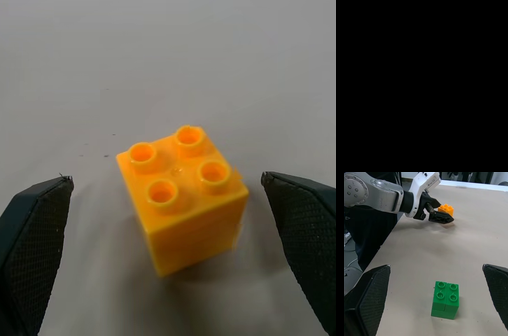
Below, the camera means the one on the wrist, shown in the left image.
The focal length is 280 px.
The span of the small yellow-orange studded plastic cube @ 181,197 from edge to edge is 0.03 metres.
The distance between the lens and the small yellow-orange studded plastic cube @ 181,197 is 0.08 metres.
